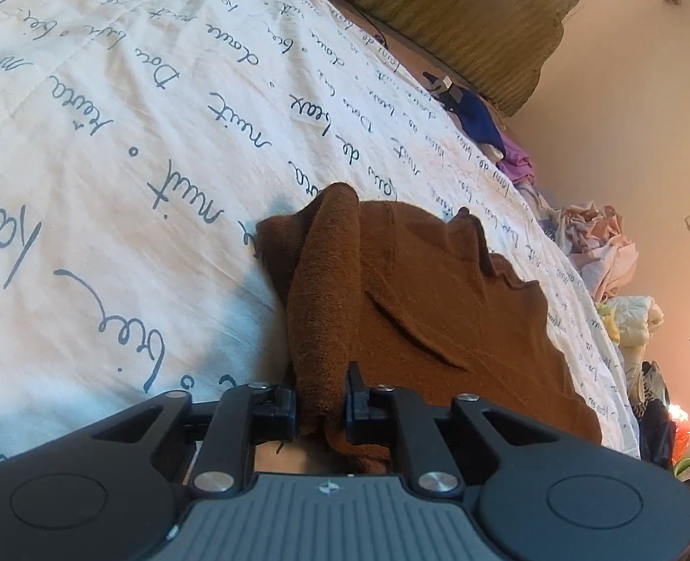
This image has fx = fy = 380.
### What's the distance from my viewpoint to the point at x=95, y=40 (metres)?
0.15 m

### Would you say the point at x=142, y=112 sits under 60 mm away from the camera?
no

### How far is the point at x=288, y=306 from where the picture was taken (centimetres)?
15 cm

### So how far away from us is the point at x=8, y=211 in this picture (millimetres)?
90 mm

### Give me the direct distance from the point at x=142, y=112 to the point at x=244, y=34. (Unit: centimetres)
14 cm

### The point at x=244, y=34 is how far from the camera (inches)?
9 in

